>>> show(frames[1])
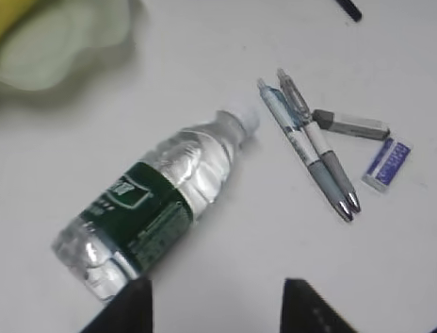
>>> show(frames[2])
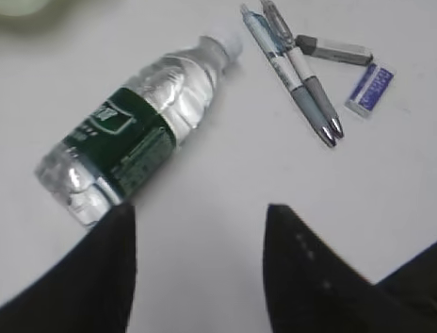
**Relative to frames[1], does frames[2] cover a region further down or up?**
down

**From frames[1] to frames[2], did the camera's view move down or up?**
down

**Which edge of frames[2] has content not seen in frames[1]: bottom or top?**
bottom

